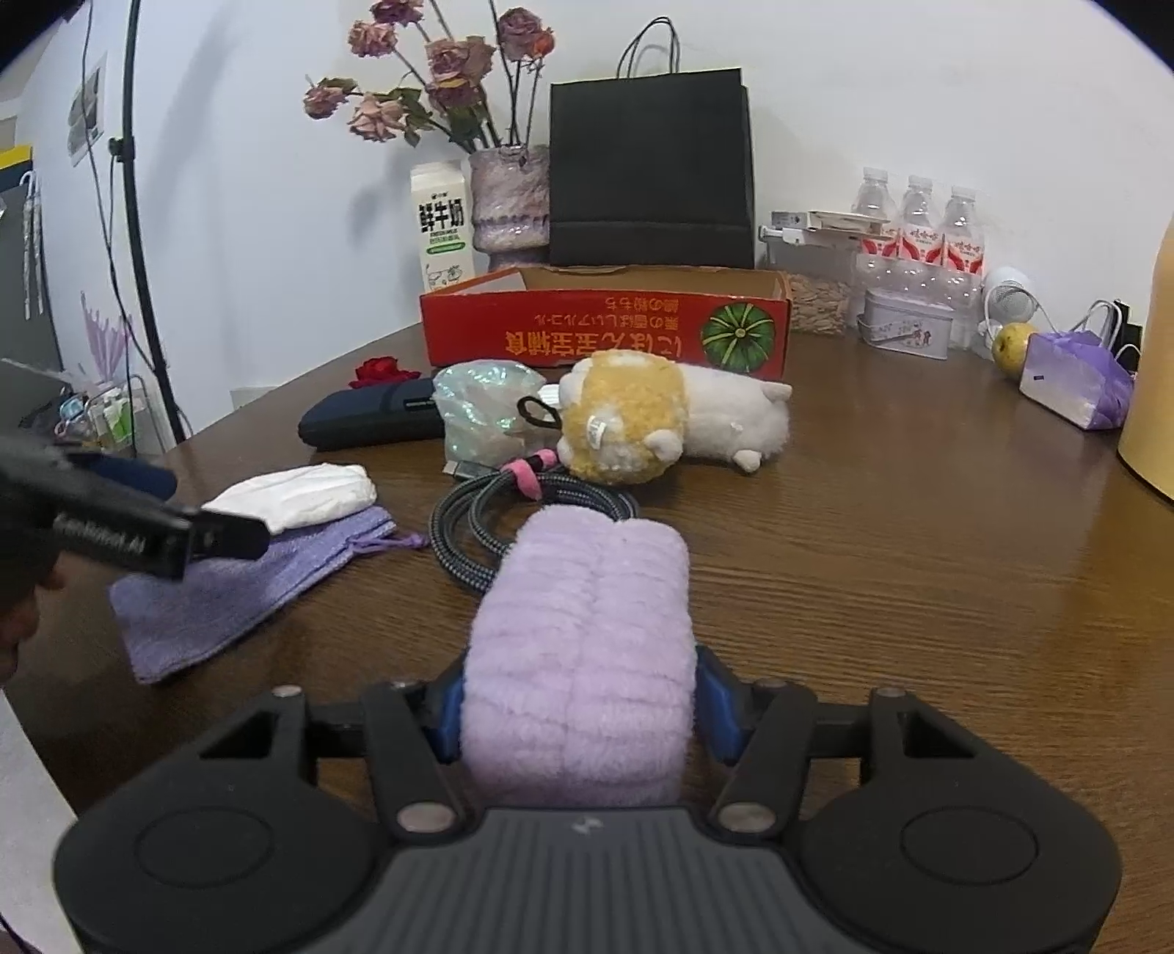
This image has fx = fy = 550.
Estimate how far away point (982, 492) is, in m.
0.263
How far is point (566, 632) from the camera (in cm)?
11.0
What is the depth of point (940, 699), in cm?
15.1
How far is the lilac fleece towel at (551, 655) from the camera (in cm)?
11.4
